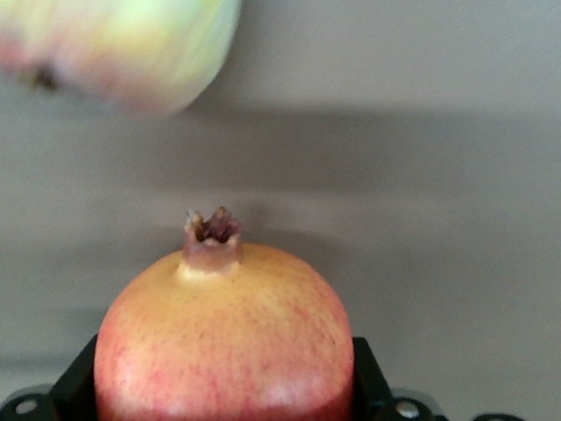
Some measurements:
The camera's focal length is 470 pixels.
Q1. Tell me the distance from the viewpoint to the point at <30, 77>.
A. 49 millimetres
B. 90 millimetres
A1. B

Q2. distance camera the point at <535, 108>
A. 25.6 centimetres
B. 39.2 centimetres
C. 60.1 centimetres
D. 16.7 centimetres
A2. D

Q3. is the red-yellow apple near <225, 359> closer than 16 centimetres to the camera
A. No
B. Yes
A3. B

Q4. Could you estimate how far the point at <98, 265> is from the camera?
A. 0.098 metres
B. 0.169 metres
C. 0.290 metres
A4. B

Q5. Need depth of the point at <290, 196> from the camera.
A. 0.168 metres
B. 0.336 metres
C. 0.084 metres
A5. A

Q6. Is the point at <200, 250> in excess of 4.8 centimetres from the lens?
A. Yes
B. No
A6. A

